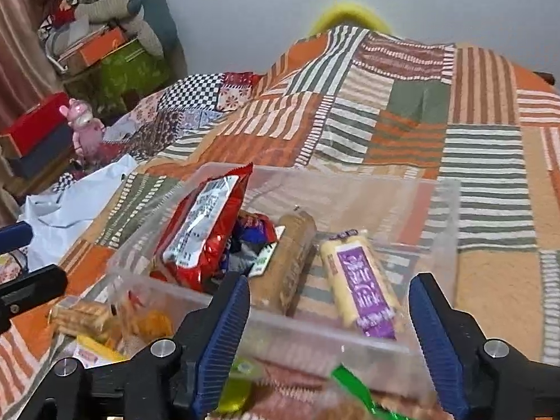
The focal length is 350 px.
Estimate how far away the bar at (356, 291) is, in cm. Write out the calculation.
Physical size ≈ 4.4 cm
Endpoints: (334, 302), (386, 277)
Size in the image = √((386 - 334)² + (302 - 277)²) = 58 px
Distance = focal length · physical size / size in the image = 350 · 4.4 / 58 = 26.6 cm
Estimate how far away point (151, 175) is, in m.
0.442
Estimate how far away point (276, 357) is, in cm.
22.4
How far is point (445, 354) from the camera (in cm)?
8.1
